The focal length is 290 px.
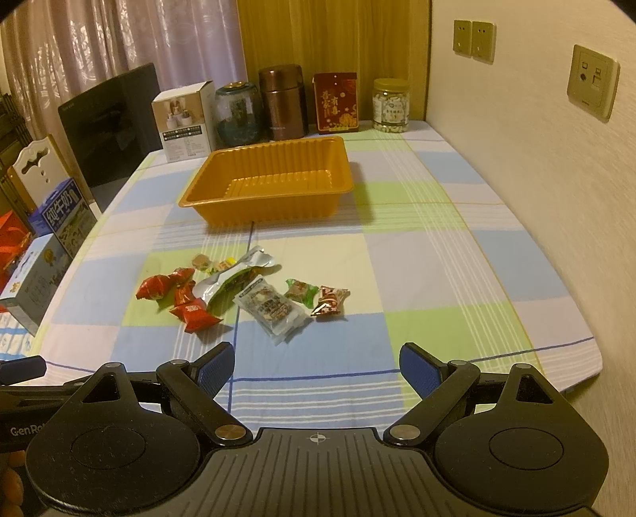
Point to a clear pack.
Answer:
[274,310]

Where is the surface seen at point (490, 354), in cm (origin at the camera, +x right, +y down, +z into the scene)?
(19.5, 8.9, 28.6)

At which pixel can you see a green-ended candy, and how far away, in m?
(300, 292), 0.350 m

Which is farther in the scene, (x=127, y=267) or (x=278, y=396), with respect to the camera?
(x=127, y=267)

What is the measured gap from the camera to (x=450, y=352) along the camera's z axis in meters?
0.295

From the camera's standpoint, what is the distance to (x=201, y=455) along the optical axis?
0.158 feet

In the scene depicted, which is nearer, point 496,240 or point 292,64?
point 496,240

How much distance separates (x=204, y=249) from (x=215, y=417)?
418 mm

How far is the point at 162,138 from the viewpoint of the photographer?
63.3 centimetres

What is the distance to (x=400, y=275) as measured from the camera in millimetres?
377

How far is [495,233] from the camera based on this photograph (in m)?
0.421

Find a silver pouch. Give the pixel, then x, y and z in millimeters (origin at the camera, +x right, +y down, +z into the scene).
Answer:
[239, 275], at (-101, 0, 374)

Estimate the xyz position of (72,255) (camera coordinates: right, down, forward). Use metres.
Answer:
(-0.848, -0.065, 0.768)

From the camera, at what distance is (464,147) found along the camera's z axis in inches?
23.67

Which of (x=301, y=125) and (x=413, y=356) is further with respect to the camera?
(x=301, y=125)

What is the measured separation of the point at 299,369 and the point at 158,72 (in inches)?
69.41

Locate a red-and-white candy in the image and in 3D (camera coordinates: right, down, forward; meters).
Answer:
(330,302), at (0.015, 0.032, 0.337)

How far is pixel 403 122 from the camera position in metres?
0.689

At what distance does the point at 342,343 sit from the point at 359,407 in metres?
0.076

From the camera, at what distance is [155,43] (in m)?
1.075

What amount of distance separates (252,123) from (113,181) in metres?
0.643
